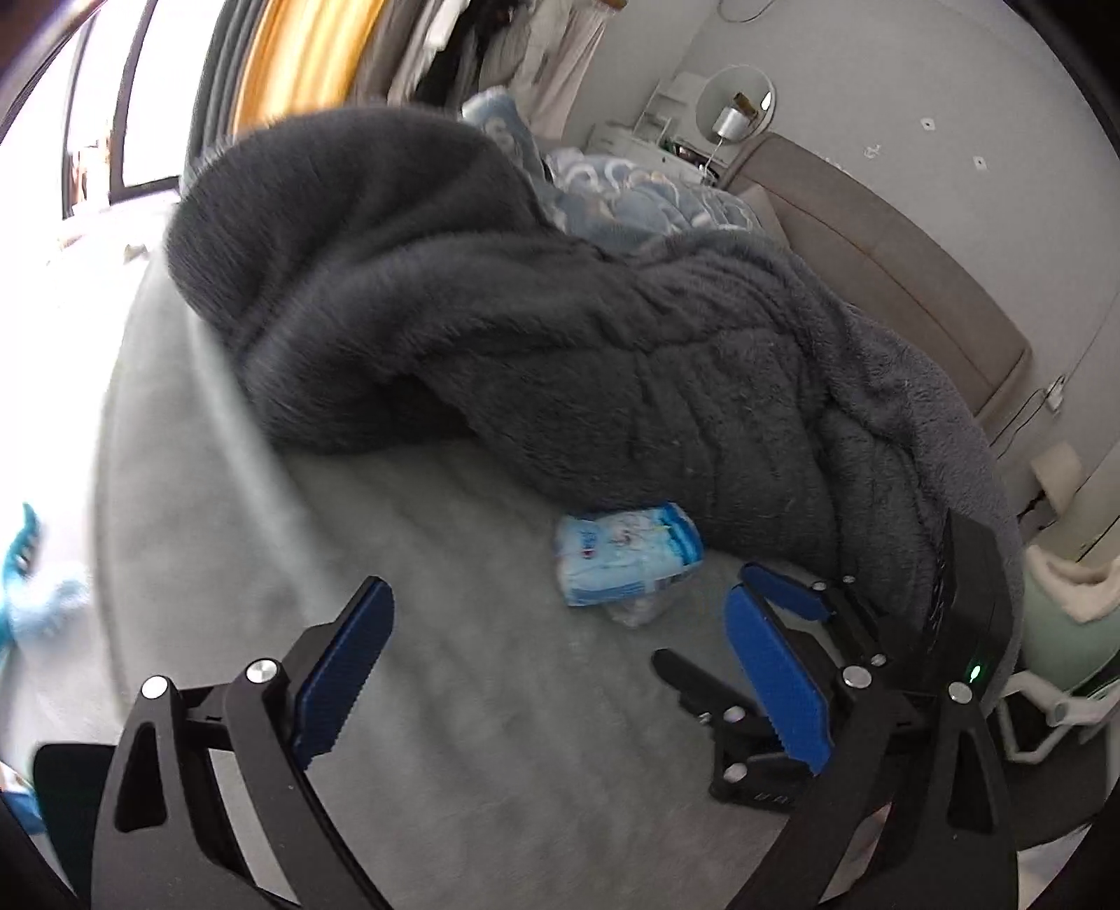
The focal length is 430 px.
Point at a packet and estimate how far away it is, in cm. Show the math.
Position in the image: (626, 552)
Endpoints: (557, 576), (701, 560)
Apparent size = √((701 − 557)² + (576 − 560)²) = 145 px
Real size ≈ 7.3 cm
Depth = focal length × real size / apparent size = 430 × 7.3 / 145 = 21.6 cm
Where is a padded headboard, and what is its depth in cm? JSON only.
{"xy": [895, 279], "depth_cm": 114.9}
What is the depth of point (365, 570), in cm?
17.9
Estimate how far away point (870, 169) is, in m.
1.18
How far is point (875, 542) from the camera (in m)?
0.27
